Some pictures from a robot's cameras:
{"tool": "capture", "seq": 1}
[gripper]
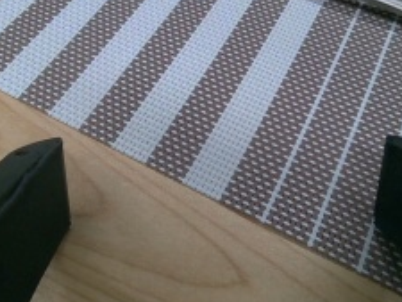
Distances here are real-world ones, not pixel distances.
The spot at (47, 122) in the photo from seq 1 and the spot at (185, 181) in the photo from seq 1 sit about 0.045 m from each other.
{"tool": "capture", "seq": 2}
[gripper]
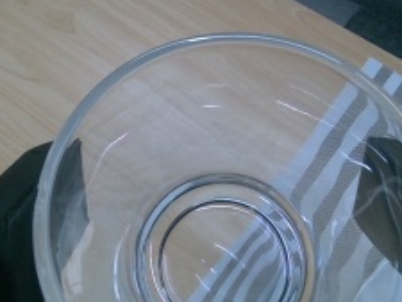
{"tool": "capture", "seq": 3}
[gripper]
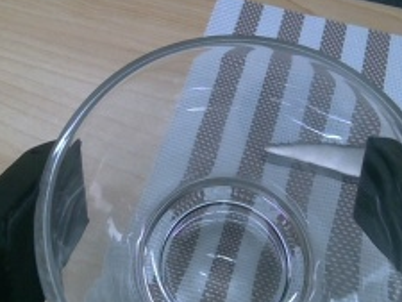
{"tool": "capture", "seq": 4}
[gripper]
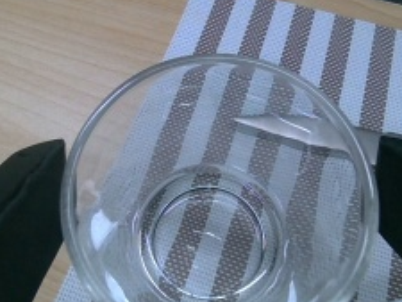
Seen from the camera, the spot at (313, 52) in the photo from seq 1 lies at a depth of 0.128 m.
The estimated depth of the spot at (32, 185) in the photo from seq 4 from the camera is 0.073 m.
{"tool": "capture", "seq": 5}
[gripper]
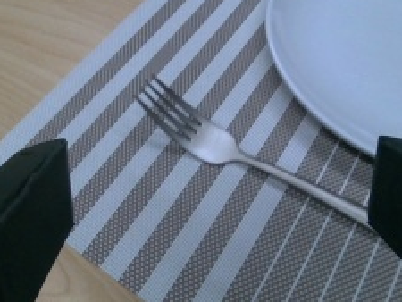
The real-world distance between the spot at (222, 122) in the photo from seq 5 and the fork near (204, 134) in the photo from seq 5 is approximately 0.015 m.
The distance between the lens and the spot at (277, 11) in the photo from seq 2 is 0.403 m.
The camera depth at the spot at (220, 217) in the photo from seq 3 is 0.166 m.
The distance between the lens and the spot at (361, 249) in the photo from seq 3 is 0.152 m.
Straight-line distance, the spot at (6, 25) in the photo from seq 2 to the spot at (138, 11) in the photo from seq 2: 0.133 m.
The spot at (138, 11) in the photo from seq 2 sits 0.393 m from the camera.
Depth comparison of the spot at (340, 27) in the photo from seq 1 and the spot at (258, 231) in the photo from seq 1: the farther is the spot at (340, 27) in the photo from seq 1.
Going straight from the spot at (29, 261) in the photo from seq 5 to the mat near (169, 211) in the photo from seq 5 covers 0.130 m.
